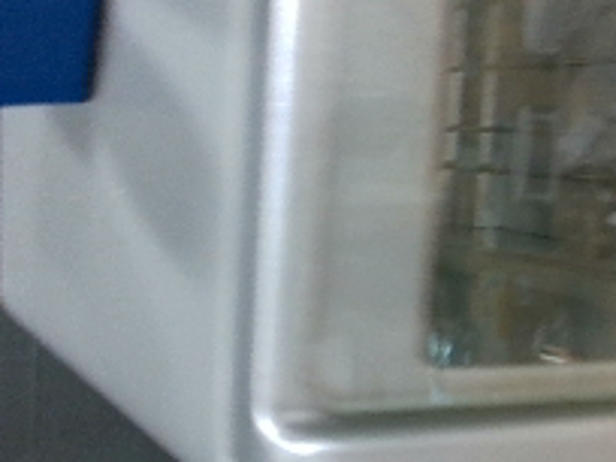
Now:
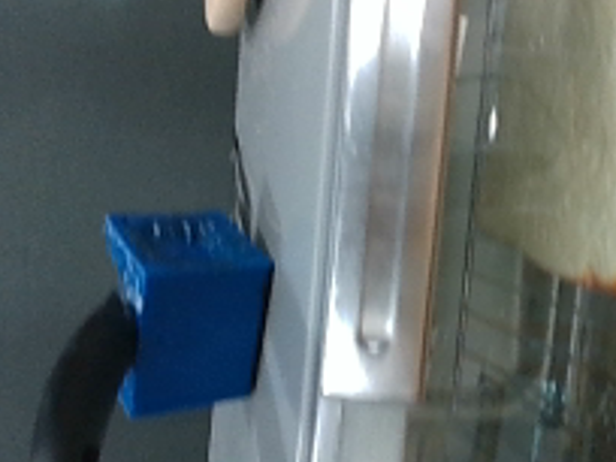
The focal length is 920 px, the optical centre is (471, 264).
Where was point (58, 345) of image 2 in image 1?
out of view
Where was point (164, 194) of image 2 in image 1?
out of view
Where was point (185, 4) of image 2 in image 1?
out of view
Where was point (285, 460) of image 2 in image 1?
[190, 135]
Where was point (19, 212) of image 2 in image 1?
out of view
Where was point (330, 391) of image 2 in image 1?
out of view
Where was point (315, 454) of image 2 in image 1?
[273, 70]
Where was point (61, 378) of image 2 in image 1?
out of view
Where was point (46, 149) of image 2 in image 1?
out of view
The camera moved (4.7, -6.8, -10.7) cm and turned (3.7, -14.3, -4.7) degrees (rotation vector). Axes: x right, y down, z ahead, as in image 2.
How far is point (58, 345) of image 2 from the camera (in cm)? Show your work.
Match in image 1: out of view, so can't triangulate
Depth by eye ≈ 58.0 cm
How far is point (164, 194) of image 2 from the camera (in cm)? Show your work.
Match in image 1: out of view, so can't triangulate
Depth by eye ≈ 56.6 cm
